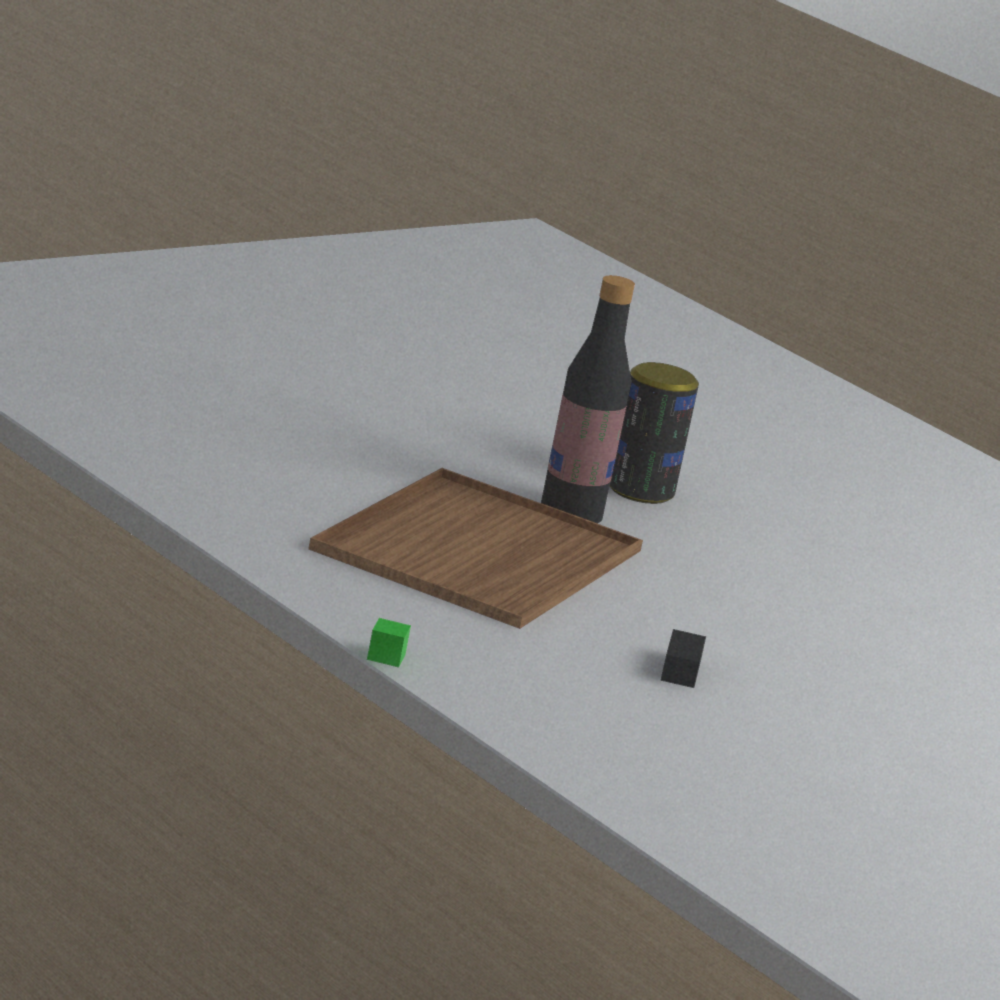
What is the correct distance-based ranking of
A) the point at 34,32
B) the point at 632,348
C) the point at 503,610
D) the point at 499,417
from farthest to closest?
1. the point at 34,32
2. the point at 632,348
3. the point at 499,417
4. the point at 503,610

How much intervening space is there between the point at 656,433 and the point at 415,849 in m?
1.162

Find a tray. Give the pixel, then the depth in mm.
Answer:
[477, 546], 3242 mm

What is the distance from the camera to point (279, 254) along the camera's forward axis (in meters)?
3.916

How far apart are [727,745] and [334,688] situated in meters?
1.897

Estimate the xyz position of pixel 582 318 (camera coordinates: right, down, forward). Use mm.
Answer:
(89, -197, 3903)

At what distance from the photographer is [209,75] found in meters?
7.450

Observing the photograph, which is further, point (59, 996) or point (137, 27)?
point (137, 27)

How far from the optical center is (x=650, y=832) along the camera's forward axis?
2.779 metres

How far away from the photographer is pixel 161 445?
3.337 meters

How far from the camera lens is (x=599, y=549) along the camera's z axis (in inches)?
129.47

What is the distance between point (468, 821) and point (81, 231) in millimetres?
2168

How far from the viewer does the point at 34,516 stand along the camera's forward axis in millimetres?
5155

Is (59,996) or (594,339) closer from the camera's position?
(594,339)

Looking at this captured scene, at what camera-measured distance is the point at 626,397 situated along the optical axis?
3.314 metres

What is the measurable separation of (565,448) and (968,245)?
4115 mm

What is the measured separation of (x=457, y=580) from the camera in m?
3.161

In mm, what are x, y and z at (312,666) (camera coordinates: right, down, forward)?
(-253, 224, 4856)

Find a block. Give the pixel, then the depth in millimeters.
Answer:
[388, 642], 2970 millimeters
